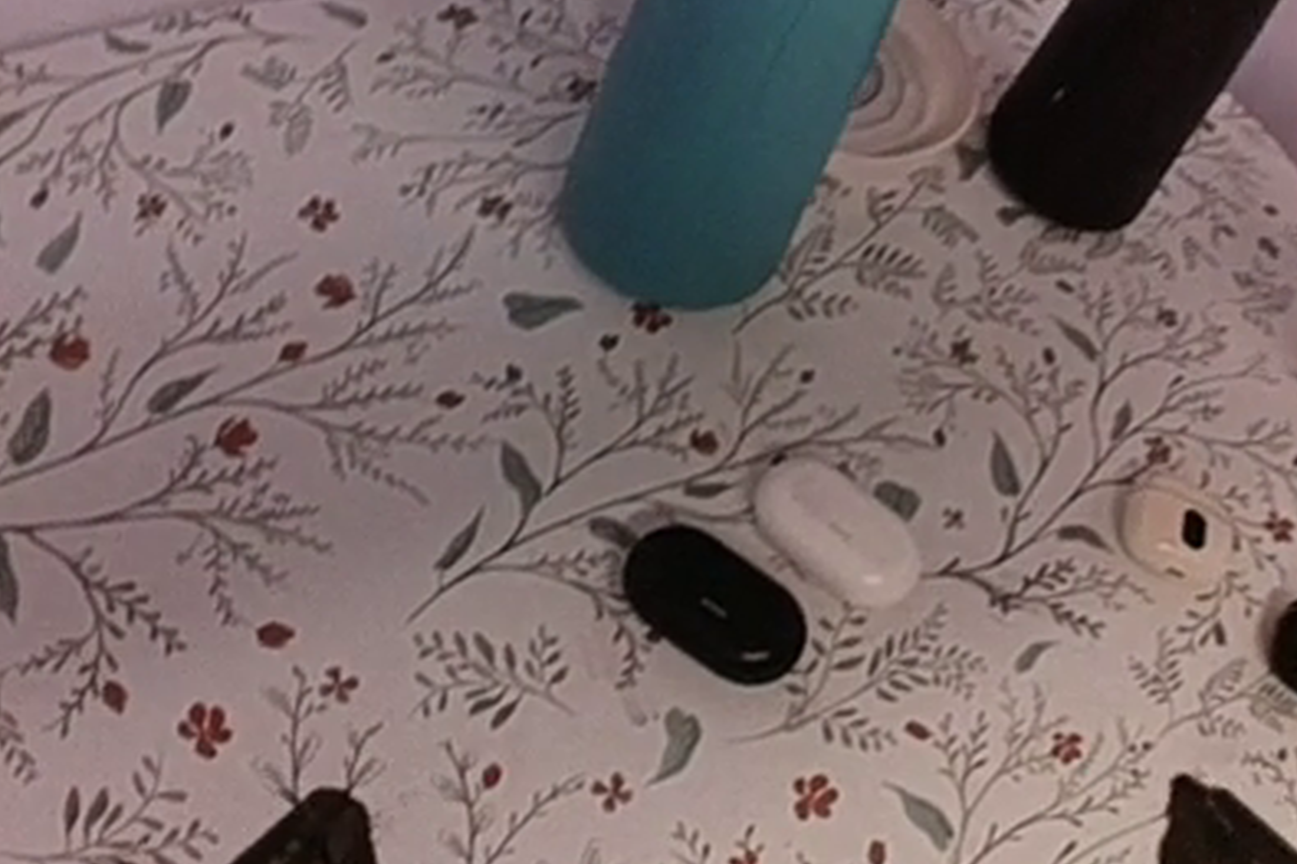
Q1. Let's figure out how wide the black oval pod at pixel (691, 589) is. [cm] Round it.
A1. 4 cm

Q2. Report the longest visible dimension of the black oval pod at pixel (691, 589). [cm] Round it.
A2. 7 cm

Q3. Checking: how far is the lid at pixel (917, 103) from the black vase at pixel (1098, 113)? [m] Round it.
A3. 0.10 m

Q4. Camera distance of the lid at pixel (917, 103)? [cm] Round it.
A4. 59 cm

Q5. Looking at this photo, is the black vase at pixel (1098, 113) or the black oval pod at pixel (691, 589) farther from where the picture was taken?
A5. The black vase

